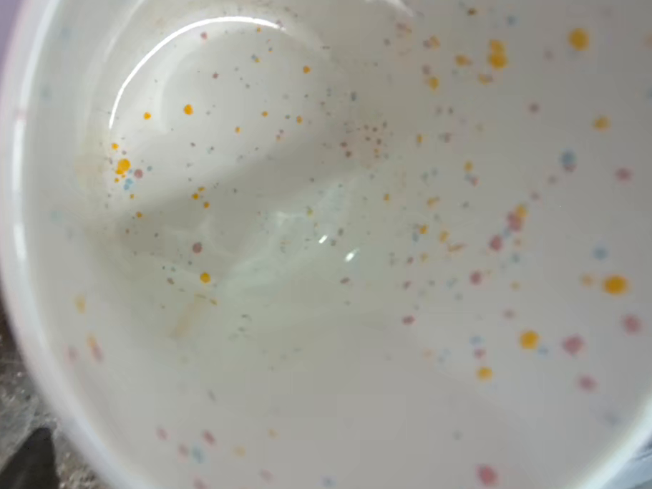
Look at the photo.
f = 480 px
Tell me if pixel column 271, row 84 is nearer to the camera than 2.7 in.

No.

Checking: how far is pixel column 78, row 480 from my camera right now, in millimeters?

It's roughly 148 mm from the lens.

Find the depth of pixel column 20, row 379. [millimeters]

It's about 133 mm away.

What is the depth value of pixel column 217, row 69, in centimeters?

Looks like 11.4 cm.

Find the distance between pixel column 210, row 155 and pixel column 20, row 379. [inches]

~3.5 in

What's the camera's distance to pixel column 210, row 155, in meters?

I'd say 0.119 m.

